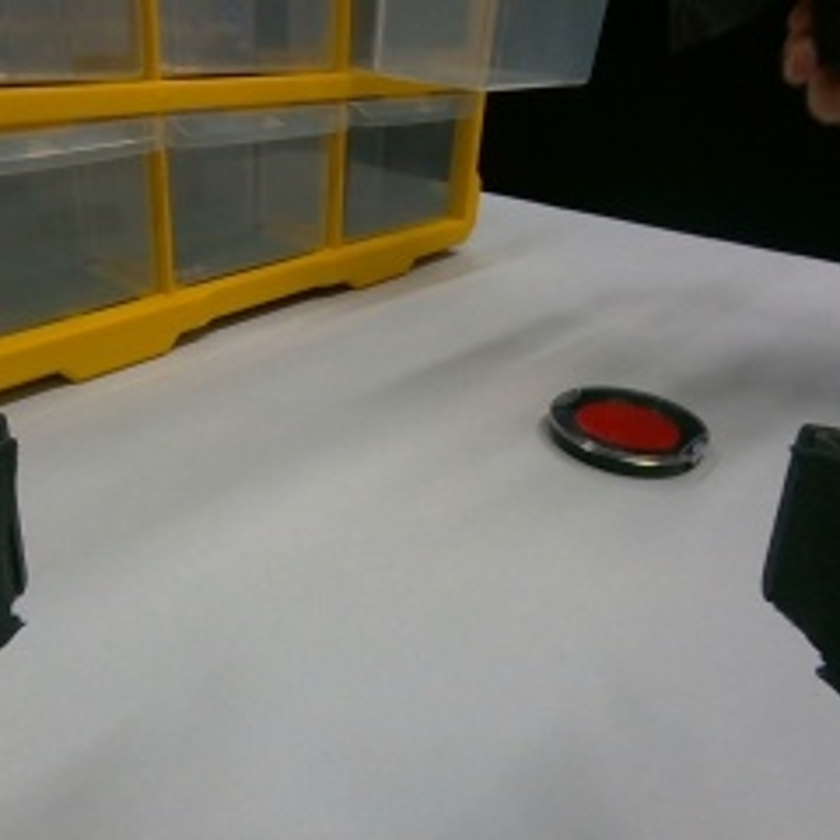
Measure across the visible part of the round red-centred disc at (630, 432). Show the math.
Real size ≈ 6.1 cm
Opposite edges: (551, 432), (705, 432)
Size in the image = 705 - 551 = 154 px
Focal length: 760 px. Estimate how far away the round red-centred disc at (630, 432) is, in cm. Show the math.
Distance from the camera = focal length × real size / size in the image = 760 × 6.1 / 154 = 30.1 cm
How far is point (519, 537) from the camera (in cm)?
24.8
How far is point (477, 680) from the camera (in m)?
0.194
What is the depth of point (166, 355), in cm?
36.6
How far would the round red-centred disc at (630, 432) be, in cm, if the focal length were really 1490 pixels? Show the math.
Distance from the camera = focal length × real size / size in the image = 1490 × 6.1 / 154 = 59.0 cm
